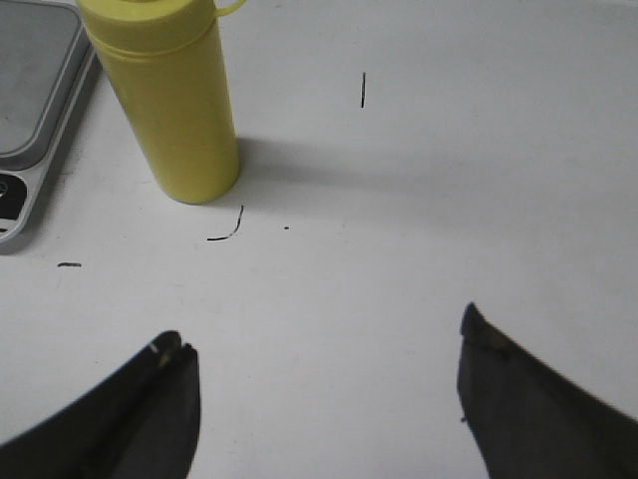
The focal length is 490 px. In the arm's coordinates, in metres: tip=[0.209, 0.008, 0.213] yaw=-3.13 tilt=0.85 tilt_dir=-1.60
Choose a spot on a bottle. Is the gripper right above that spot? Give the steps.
Bottle: at (158, 47)
Going straight down, the gripper lands at: (316, 442)
Gap right in the picture ~ -0.073 m
Gap up in the picture ~ 0.157 m
Picture right, in the arm's axes = (cos(yaw), sin(yaw)) = (cos(-3.13), sin(-3.13)) = (-1.000, -0.012)
Picture up, in the arm's axes = (-sin(yaw), cos(yaw)) = (0.012, -1.000)
Move = gap right * picture right + gap up * picture up = -0.073 * (-1.000, -0.012) + 0.157 * (0.012, -1.000) = (0.075, -0.156) m
Target = tip + move = (0.209, 0.008) + (0.075, -0.156) = (0.284, -0.148) m
Distance to move = sqrt(0.075**2 + (-0.156)**2) = 0.173 m
Lined up (within 0.02 m)? 0.173 >= 0.02, so no
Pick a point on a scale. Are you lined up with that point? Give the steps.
Scale: at (47, 55)
Going straight down, the gripper lands at: (316, 442)
Gap right in the picture ~ -0.194 m
Gap up in the picture ~ 0.261 m
Picture right, in the arm's axes = (cos(yaw), sin(yaw)) = (cos(-3.13), sin(-3.13)) = (-1.000, -0.012)
Picture up, in the arm's axes = (-sin(yaw), cos(yaw)) = (0.012, -1.000)
Move = gap right * picture right + gap up * picture up = -0.194 * (-1.000, -0.012) + 0.261 * (0.012, -1.000) = (0.197, -0.259) m
Target = tip + move = (0.209, 0.008) + (0.197, -0.259) = (0.406, -0.251) m
Distance to move = sqrt(0.197**2 + (-0.259)**2) = 0.325 m
Lined up (within 0.02 m)? 0.325 >= 0.02, so no
